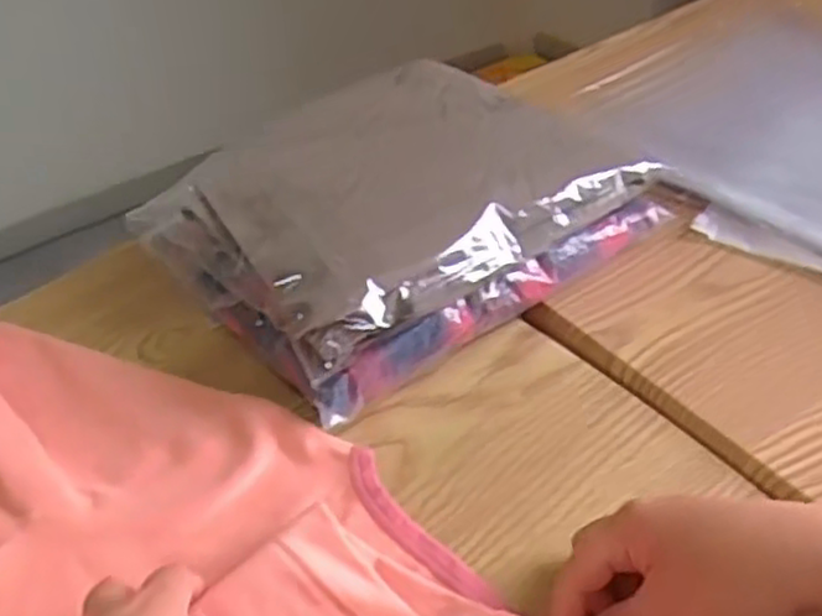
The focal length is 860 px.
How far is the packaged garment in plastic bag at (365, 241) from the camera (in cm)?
59.3
